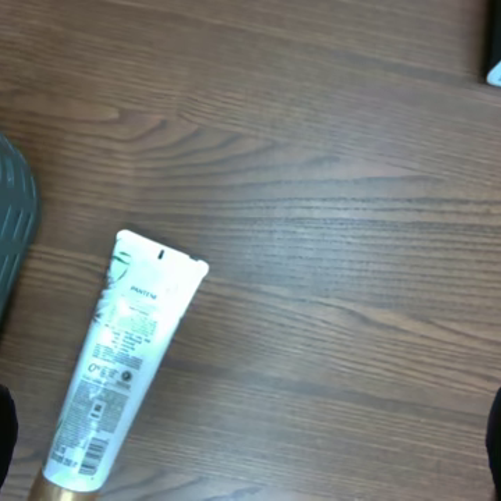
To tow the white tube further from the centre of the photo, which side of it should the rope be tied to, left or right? Left.
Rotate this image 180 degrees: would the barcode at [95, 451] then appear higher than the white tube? Yes.
